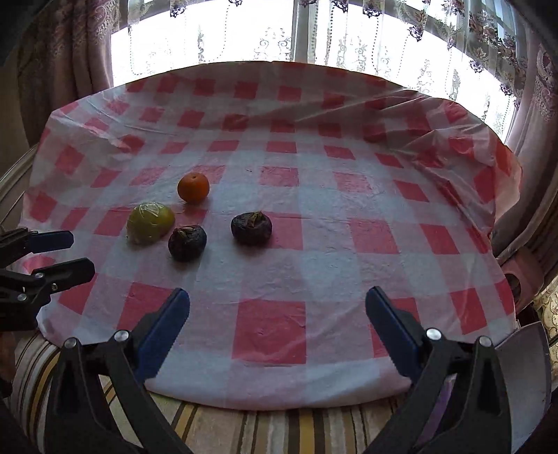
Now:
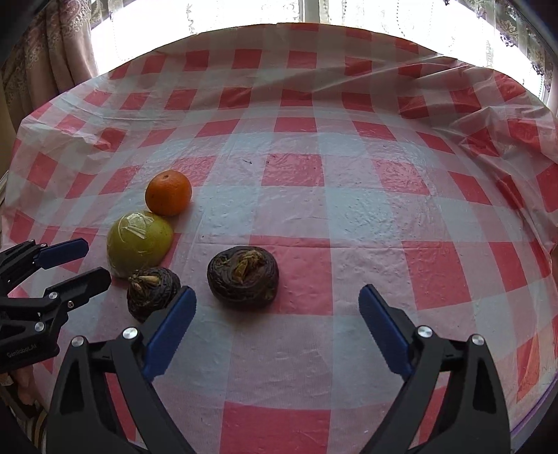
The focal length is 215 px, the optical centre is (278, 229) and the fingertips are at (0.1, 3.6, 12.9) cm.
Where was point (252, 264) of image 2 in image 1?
[259, 217]
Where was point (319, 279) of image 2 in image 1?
[294, 232]
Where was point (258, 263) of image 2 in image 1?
[262, 218]
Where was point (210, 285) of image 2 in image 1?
[232, 229]
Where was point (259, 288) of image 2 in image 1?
[262, 230]
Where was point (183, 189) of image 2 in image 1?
[207, 183]
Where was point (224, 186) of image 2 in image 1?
[231, 184]
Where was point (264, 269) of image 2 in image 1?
[265, 222]
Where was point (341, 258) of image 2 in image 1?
[308, 223]
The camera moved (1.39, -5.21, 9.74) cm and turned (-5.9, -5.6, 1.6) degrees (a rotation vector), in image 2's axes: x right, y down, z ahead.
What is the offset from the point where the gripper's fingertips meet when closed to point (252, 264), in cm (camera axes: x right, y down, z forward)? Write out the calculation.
Match in image 1: (259, 217)
Lens distortion: small
With the camera's turn undone = (259, 217) rotated by (5.9, 5.6, -1.6) degrees = (279, 195)
Parallax in y = 195 − 264 = -69 px
Pixels from centre = 195 − 229 = -34 px
Depth = (focal length × move down − pixels from centre × move ahead) / parallax = (215 × (-5.21) − (-34) × 9.74) / (-69) = (-1120.15 − (-331.16)) / (-69) = -788.99 / (-69) = 11.4 cm
Right of the camera = (x − centre x) × depth / focal length = (252 − 278) × 11.4 / 215 = -1.4 cm
Down from the camera = (y − centre y) × depth / focal length = (264 − 229) × 11.4 / 215 = 1.9 cm
From the fingertips = (right, down, depth) − fingertips = (-1.4, 1.9, 11.4) − (0.1, 3.6, 12.9) = (-1.5, -1.7, -1.5) cm
Between the fingers? no
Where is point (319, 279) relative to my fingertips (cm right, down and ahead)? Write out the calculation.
Match in image 1: (294, 232)
Lens distortion: small
With the camera's turn undone = (294, 232) rotated by (5.9, 5.6, -1.6) degrees = (315, 209)
Parallax in y = 209 − 279 = -70 px
Pixels from centre = 209 − 229 = -20 px
Depth = (focal length × move down − pixels from centre × move ahead) / parallax = (215 × (-5.21) − (-20) × 9.74) / (-70) = (-1120.15 − (-194.8)) / (-70) = -925.35 / (-70) = 13.2 cm
Right of the camera = (x − centre x) × depth / focal length = (319 − 278) × 13.2 / 215 = 2.5 cm
Down from the camera = (y − centre y) × depth / focal length = (279 − 229) × 13.2 / 215 = 3.1 cm
From the fingertips = (right, down, depth) − fingertips = (2.5, 3.1, 13.2) − (0.1, 3.6, 12.9) = (2.4, -0.5, 0.3) cm
Between the fingers? maybe
